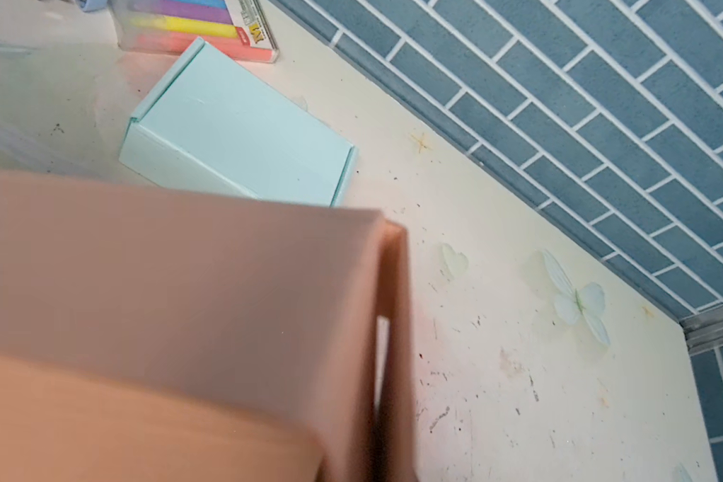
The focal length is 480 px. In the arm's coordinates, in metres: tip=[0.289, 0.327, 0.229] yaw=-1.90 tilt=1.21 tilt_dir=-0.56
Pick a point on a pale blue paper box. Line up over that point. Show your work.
Pale blue paper box: pixel (218, 136)
Going straight down, the gripper lands at: (354, 460)
Gap right in the picture ~ -0.011 m
Gap up in the picture ~ 0.221 m
Picture right, in the arm's axes = (cos(yaw), sin(yaw)) = (cos(-1.90), sin(-1.90)) = (-0.323, -0.946)
Picture up, in the arm's axes = (-sin(yaw), cos(yaw)) = (0.946, -0.323)
Move = gap right * picture right + gap up * picture up = -0.011 * (-0.323, -0.946) + 0.221 * (0.946, -0.323) = (0.213, -0.061) m
Goal = tip + move = (0.289, 0.327) + (0.213, -0.061) = (0.502, 0.266) m
Length of the move = sqrt(0.213**2 + (-0.061)**2) = 0.222 m
Lined up already (within 0.02 m)? 0.222 >= 0.02, so no
